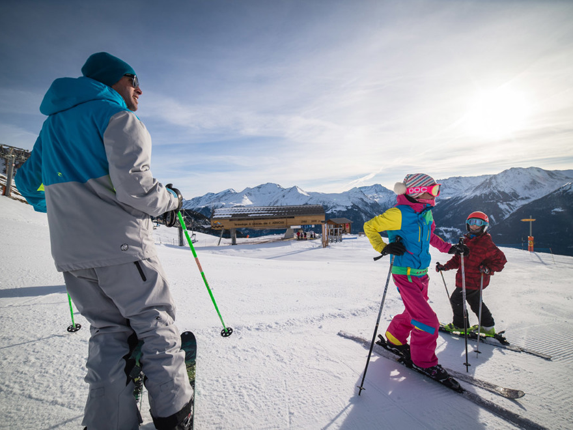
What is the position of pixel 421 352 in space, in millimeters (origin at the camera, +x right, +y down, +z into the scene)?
(1366, 1390, 2550)

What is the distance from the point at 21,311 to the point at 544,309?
8.53m

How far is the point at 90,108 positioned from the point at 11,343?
248 cm

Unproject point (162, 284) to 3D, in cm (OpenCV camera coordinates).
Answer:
(-80, 45, 158)

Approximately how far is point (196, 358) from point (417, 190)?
292 cm

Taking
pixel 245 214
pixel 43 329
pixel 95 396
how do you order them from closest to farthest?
pixel 95 396, pixel 43 329, pixel 245 214

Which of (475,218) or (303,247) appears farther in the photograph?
(303,247)

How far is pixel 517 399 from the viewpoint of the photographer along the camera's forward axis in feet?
7.34

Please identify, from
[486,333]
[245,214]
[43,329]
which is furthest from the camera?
[245,214]

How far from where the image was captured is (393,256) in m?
2.94

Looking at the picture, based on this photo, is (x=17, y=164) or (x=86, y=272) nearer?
(x=86, y=272)

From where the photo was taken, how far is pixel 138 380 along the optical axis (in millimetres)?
1779

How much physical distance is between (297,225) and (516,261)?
1494 cm

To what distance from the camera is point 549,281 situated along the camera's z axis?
8.32m

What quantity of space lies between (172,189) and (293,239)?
24.0m

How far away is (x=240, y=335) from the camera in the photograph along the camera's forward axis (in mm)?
2943

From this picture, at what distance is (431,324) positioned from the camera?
258cm

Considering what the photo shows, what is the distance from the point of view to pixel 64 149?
4.91 ft

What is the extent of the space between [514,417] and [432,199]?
1936 millimetres

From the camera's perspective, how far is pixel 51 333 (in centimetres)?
255

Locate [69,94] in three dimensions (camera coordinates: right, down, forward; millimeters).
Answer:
(-1317, -731, 1477)

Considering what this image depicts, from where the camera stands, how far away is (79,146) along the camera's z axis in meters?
1.47

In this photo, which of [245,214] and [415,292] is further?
[245,214]
